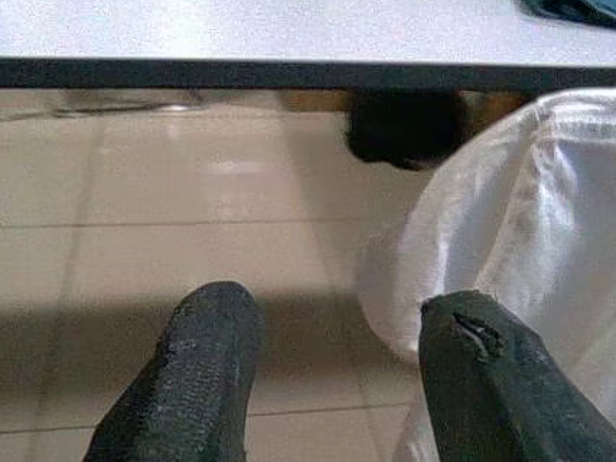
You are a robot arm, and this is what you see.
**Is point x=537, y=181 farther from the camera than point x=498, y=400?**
Yep.

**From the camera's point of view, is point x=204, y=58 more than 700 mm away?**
Nope.

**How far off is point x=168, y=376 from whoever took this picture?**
It's 68 mm away.

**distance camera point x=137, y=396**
Point x=137, y=396 sits about 66 mm away.

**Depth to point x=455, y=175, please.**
It's about 334 mm away.

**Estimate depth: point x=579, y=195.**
286 mm, roughly.

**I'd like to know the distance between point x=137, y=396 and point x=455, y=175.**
Roughly 292 mm in a straight line.

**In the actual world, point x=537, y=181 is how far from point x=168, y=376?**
256 mm or so.

